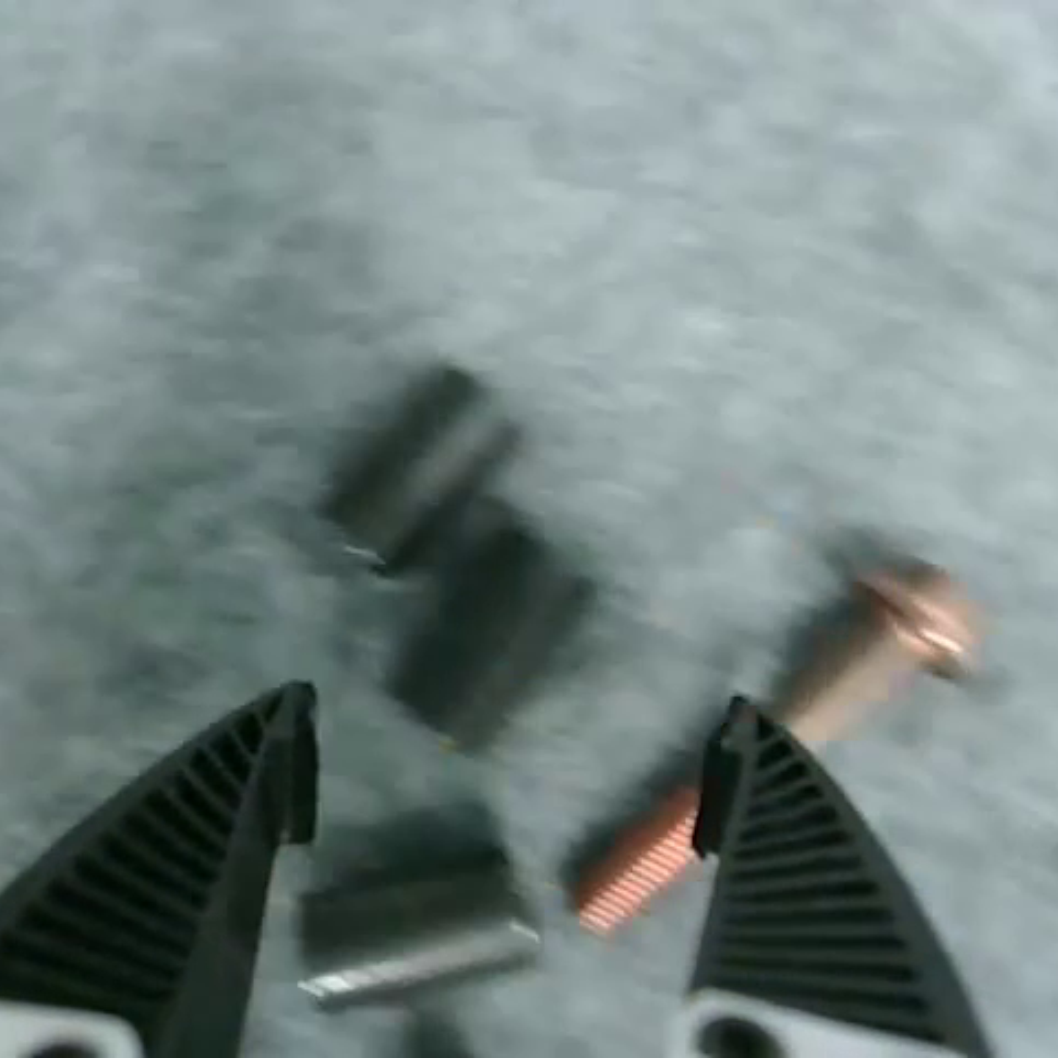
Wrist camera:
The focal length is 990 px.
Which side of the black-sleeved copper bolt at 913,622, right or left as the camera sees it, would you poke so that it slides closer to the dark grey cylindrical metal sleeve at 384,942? right
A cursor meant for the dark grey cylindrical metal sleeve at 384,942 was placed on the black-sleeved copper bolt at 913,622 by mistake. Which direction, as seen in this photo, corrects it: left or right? left
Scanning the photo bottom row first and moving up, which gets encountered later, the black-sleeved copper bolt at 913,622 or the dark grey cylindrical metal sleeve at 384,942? the black-sleeved copper bolt
